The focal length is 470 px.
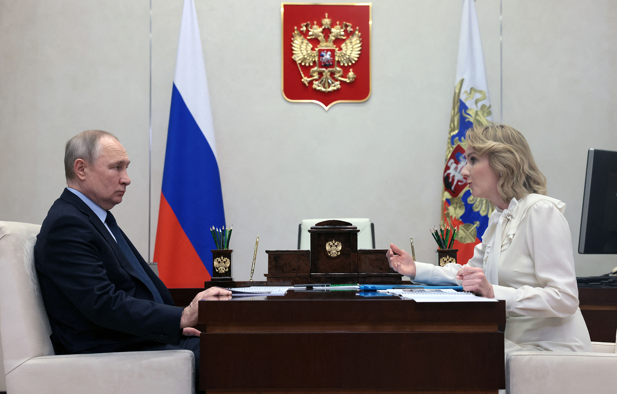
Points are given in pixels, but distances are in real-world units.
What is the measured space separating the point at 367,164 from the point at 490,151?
7.15ft

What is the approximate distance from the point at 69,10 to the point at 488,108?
3.41m

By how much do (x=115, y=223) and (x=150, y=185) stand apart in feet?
6.97

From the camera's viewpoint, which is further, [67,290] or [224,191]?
[224,191]

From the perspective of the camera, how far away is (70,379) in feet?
3.88

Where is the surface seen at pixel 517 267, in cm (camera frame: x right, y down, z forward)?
(67, 23, 148)

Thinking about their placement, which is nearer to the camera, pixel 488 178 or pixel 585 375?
pixel 585 375

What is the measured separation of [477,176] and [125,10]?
329 cm

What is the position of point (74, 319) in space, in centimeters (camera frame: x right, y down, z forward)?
(-67, 35, 133)

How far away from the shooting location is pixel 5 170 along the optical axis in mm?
3719

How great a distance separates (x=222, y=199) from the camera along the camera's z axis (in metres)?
3.54

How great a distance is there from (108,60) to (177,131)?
3.13ft

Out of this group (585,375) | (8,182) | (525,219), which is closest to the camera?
(585,375)

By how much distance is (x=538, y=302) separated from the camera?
1.31 m

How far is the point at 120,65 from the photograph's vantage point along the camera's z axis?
3770mm

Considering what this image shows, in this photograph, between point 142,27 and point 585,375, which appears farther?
point 142,27

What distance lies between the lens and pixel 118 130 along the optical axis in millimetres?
3758

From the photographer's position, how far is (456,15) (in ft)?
12.5

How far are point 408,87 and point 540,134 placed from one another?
1144mm

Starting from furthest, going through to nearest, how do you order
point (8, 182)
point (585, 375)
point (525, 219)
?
point (8, 182)
point (525, 219)
point (585, 375)

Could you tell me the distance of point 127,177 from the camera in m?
1.70

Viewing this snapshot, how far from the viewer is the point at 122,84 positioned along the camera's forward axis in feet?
12.4

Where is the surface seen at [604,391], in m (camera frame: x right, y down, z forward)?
(0.75, 0.50, 1.19)
